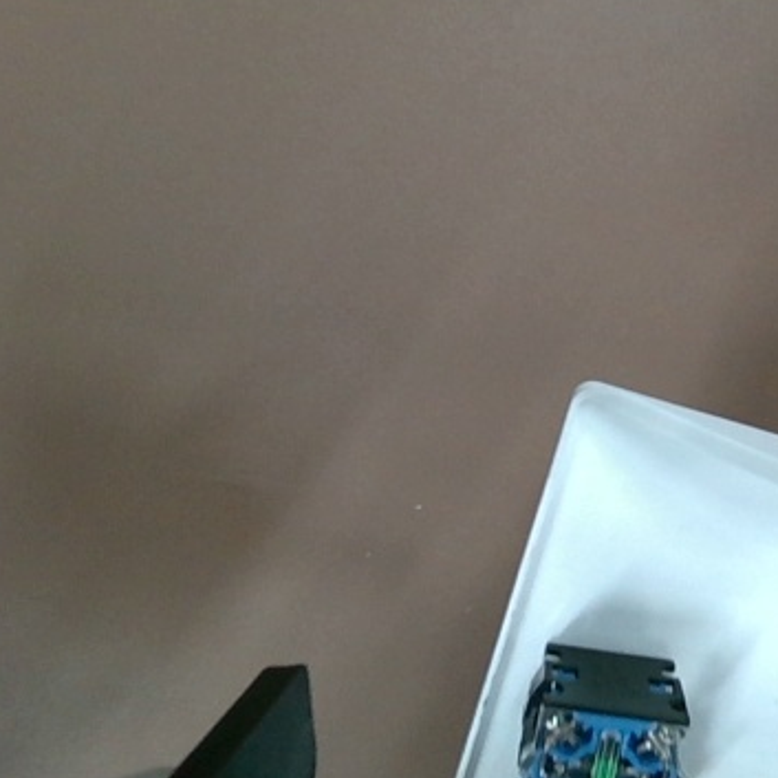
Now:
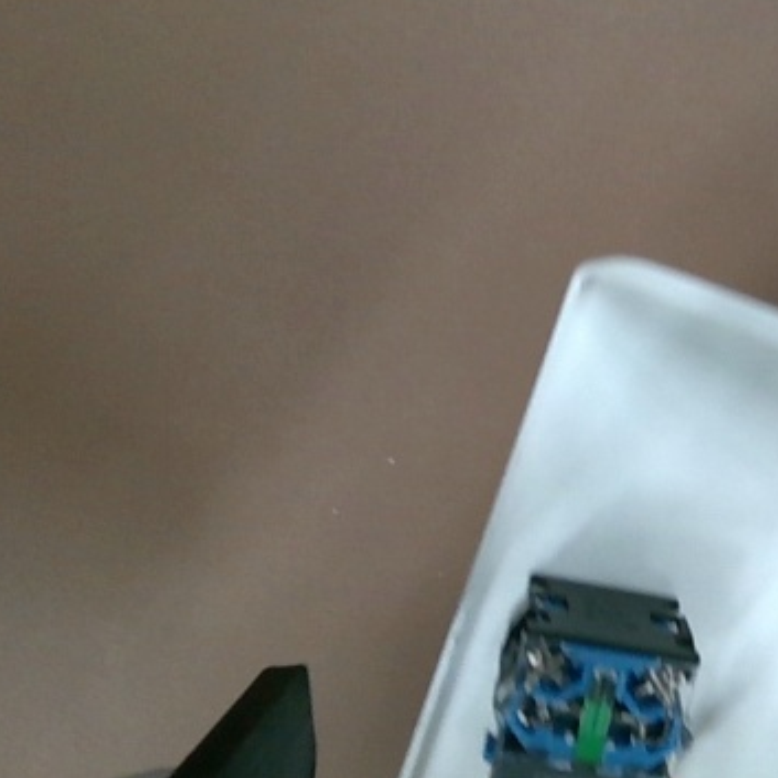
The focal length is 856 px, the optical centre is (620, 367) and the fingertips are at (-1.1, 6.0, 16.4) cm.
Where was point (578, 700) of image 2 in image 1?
[589, 757]
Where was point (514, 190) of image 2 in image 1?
[521, 251]
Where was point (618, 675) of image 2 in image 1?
[621, 736]
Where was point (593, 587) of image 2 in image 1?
[600, 652]
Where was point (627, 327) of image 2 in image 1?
[622, 439]
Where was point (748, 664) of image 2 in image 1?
[737, 709]
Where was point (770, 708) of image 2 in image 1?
[762, 748]
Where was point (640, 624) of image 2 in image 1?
[640, 690]
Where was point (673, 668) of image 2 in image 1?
[668, 729]
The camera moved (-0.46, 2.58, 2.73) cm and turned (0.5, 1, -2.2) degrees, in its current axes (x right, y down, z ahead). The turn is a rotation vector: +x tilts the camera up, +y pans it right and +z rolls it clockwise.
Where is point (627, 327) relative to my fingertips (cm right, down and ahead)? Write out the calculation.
Same point in image 1: (622, 439)
Lens distortion: small
With the camera's turn undone = (622, 439) rotated by (-0.5, -1, 2.2) degrees = (604, 446)
Disparity in y = 446 - 327 = 119 px
Pixels from centre = 446 - 367 = 79 px
Depth = (focal length * move down - pixels from centre * move ahead) / disparity = (856 * 2.58 - 79 * 2.73) / 119 = (2208.48 - 215.67) / 119 = 1992.81 / 119 = 16.7 cm
Right of the camera = (x - centre x) * depth / focal length = (627 - 620) * 16.7 / 856 = 0.1 cm
Down from the camera = (y - centre y) * depth / focal length = (327 - 367) * 16.7 / 856 = -0.8 cm
Offset = (right, down, depth) - fingertips = (0.1, -0.8, 16.7) - (-1.1, 6.0, 16.4) = (1.2, -6.8, 0.3) cm
Between the fingers? no
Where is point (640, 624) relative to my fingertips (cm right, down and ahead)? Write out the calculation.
Same point in image 1: (640, 690)
Lens distortion: small
With the camera's turn undone = (640, 690) rotated by (-0.5, -1, 2.2) degrees = (613, 699)
Disparity in y = 699 - 624 = 75 px
Pixels from centre = 699 - 367 = 332 px
Depth = (focal length * move down - pixels from centre * move ahead) / disparity = (856 * 2.58 - 332 * 2.73) / 75 = (2208.48 - 906.36) / 75 = 1302.12 / 75 = 17.4 cm
Right of the camera = (x - centre x) * depth / focal length = (640 - 620) * 17.4 / 856 = 0.4 cm
Down from the camera = (y - centre y) * depth / focal length = (624 - 367) * 17.4 / 856 = 5.2 cm
Offset = (right, down, depth) - fingertips = (0.4, 5.2, 17.4) - (-1.1, 6.0, 16.4) = (1.5, -0.8, 1.0) cm
Between the fingers? maybe
